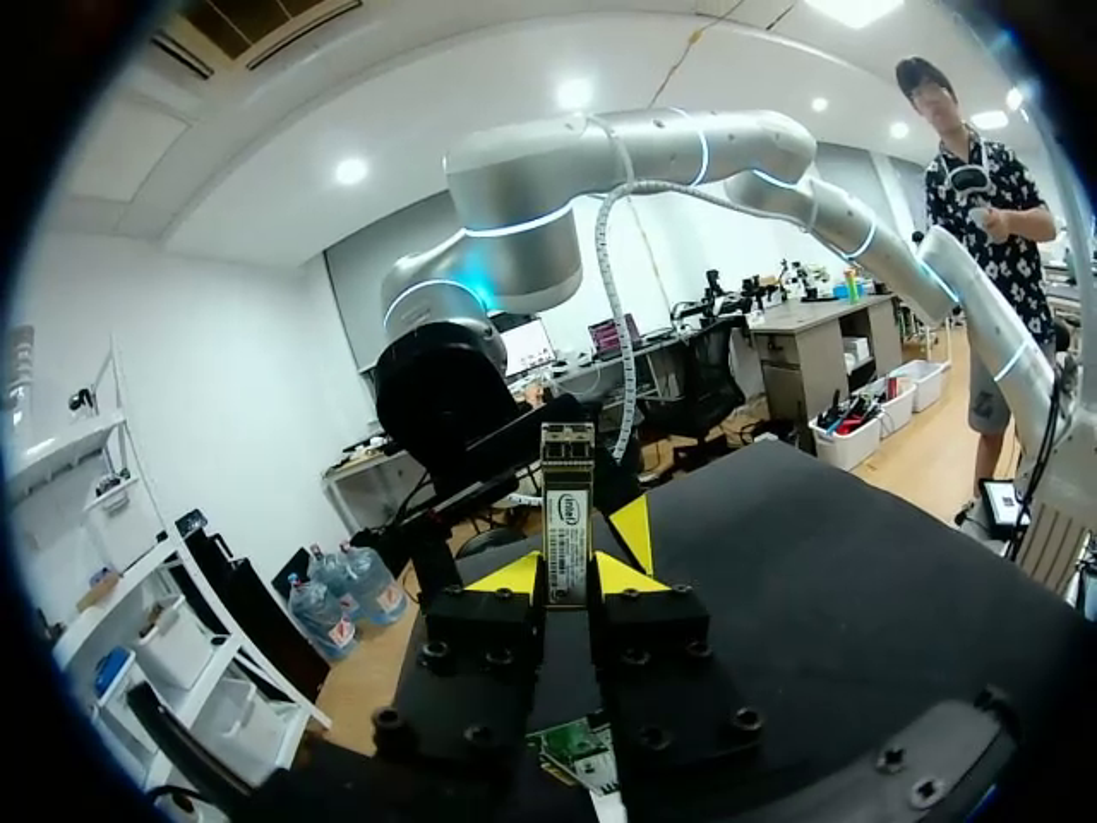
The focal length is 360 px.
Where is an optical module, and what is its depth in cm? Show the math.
Pixel: (566, 489)
Edges: (545, 516), (590, 516)
Size in pixels = 590 - 545 = 45 px
Real size ~ 1.4 cm
Depth = focal length * real size / size in pixels = 360 * 1.4 / 45 = 11.2 cm
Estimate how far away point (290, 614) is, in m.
1.283
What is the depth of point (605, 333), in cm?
266.2
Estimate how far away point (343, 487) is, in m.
2.469
